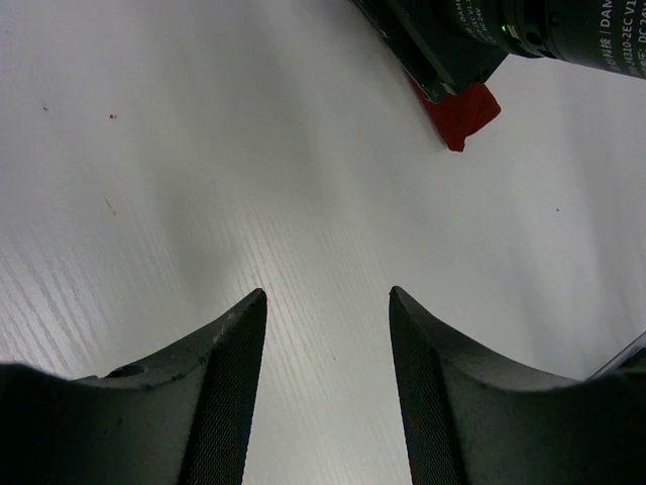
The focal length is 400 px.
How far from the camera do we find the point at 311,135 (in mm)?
253

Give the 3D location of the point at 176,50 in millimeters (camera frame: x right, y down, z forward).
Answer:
(-84, -107, 215)

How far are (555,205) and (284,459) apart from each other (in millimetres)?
317

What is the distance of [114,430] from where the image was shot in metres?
0.052

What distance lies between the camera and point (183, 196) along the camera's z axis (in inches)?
8.72

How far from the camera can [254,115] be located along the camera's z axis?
23.6 cm

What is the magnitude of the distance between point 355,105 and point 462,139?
84mm

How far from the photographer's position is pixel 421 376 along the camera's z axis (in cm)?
9.5

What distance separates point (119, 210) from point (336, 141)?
137 millimetres

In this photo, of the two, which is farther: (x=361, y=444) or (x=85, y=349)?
(x=361, y=444)

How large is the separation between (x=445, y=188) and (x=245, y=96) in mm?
162

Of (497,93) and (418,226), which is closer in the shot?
(418,226)

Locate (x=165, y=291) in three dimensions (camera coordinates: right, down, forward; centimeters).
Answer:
(-9.1, 2.6, 22.0)

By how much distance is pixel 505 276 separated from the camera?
33.9 centimetres

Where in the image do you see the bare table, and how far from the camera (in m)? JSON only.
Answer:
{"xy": [182, 152], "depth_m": 0.220}

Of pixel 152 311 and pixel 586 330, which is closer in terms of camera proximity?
pixel 152 311

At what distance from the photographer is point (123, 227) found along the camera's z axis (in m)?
0.209

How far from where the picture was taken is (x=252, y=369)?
0.398ft
